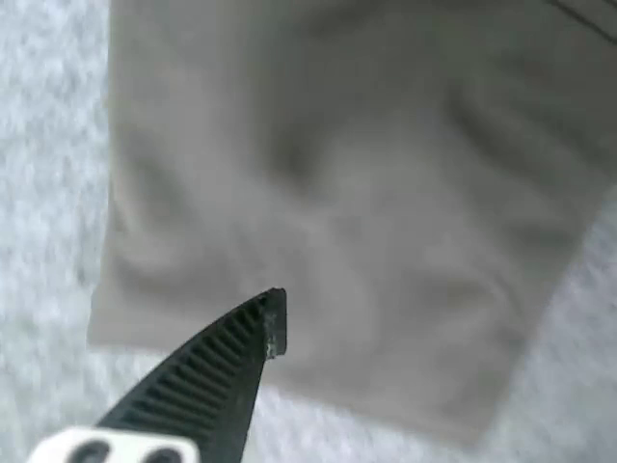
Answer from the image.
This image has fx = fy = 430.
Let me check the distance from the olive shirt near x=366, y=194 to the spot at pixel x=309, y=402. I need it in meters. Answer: 0.101 meters.
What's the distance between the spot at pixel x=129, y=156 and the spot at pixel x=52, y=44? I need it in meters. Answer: 0.047 meters.
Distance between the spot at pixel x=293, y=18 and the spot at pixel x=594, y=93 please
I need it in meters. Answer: 0.103 meters.
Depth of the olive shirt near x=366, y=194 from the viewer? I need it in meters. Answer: 0.164 meters.
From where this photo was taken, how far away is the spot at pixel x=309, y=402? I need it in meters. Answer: 0.199 meters.
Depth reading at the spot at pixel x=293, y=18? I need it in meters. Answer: 0.147 meters.
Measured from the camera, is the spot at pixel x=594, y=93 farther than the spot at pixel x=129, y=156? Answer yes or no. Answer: No.
